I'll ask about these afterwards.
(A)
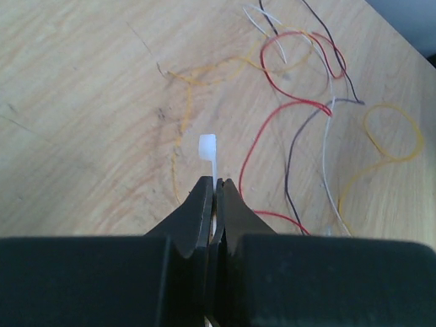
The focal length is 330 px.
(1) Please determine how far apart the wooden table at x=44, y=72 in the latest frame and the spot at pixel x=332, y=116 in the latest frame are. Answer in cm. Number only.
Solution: 29.5
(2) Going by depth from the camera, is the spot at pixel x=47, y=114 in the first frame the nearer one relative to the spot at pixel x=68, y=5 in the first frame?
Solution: yes
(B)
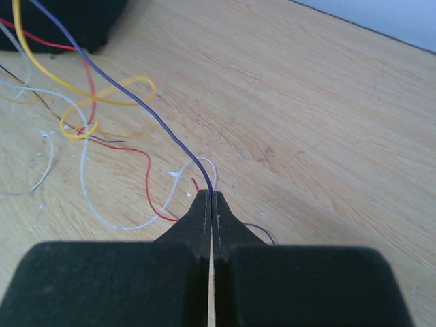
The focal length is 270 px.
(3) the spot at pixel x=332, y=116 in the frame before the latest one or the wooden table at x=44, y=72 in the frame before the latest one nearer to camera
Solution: wooden table at x=44, y=72 in the frame before the latest one
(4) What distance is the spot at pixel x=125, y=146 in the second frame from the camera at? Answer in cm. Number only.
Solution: 37.2
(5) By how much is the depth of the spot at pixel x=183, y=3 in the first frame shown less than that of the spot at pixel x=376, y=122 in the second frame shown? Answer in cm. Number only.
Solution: 6.9
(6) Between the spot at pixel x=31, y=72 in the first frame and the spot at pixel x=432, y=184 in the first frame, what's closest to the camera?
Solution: spot at pixel x=31, y=72 in the first frame
